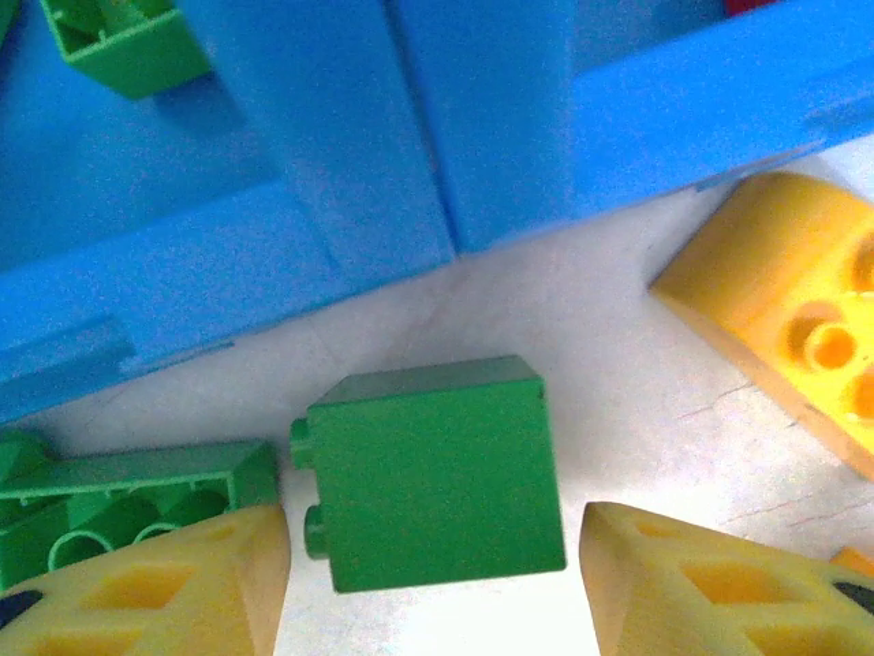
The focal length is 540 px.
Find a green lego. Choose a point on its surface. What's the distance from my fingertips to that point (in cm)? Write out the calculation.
Where the fingertips would meet: pixel (433, 532), depth ≈ 9.3 cm
Green lego: pixel (432, 461), depth ≈ 8.5 cm
Ahead = object depth - fingertip depth = 8.5 - 9.3 = -0.8 cm
Right of the fingertips ≈ 0.0 cm
Down from the fingertips ≈ -1.4 cm
Straight-line distance = sqrt(ahead^2 + right^2 + down^2) = sqrt((-0.8)^2 + 0.0^2 + (-1.4)^2) = 1.6 cm
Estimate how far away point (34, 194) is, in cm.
11.4
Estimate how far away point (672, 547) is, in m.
0.072
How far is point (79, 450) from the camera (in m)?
0.120
